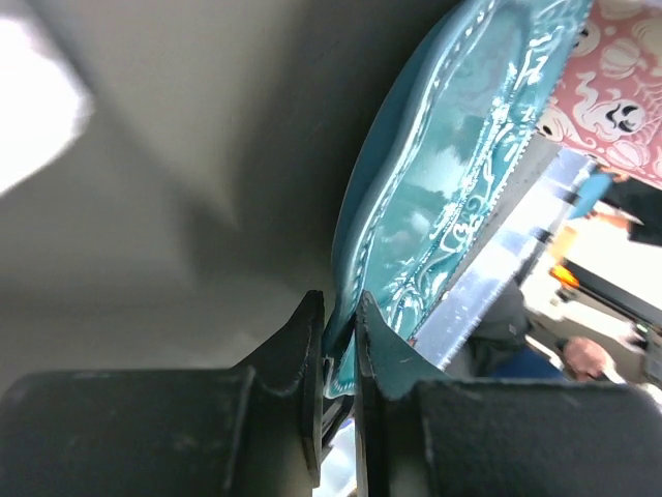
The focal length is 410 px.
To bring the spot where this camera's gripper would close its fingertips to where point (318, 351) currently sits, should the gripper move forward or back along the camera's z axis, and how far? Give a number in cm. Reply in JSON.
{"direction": "back", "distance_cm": 4.7}

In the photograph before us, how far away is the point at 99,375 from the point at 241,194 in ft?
0.26

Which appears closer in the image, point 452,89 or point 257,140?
point 257,140

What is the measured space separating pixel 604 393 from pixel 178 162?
8.5cm

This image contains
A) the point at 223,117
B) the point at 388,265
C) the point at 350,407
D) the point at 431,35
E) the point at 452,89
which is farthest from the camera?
the point at 350,407

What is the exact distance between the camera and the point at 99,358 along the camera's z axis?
102 millimetres

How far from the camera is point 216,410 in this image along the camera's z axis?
0.04 metres

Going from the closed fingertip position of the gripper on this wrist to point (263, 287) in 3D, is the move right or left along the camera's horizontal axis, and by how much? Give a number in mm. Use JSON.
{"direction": "left", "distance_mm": 27}

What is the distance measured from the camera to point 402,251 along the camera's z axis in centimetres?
18.8

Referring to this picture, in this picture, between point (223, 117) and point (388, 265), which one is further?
point (388, 265)

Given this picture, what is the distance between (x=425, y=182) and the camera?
0.587 ft

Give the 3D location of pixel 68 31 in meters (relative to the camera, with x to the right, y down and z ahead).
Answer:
(-0.041, -0.033, 0.061)

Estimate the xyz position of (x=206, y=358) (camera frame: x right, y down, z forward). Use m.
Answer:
(-0.045, 0.038, 0.140)

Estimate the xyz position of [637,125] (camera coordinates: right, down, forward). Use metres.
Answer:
(0.149, -0.061, 0.198)

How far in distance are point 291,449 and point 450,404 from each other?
3.7cm

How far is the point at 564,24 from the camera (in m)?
0.16

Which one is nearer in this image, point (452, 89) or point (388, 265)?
point (452, 89)

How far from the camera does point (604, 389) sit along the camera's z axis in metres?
0.03

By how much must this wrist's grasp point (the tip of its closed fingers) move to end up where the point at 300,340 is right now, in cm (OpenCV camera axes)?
(-1.0, 0.3, -5.1)

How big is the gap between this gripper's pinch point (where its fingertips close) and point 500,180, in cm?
12.0

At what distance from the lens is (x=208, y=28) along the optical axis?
77 millimetres

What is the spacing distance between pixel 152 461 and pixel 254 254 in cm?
10.1

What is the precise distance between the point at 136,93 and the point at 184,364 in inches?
3.54

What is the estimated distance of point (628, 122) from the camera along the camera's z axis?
0.657 feet

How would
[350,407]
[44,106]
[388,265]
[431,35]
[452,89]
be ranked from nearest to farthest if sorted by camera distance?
1. [44,106]
2. [431,35]
3. [452,89]
4. [388,265]
5. [350,407]

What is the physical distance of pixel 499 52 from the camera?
0.15 meters

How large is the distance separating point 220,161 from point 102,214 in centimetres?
2.9
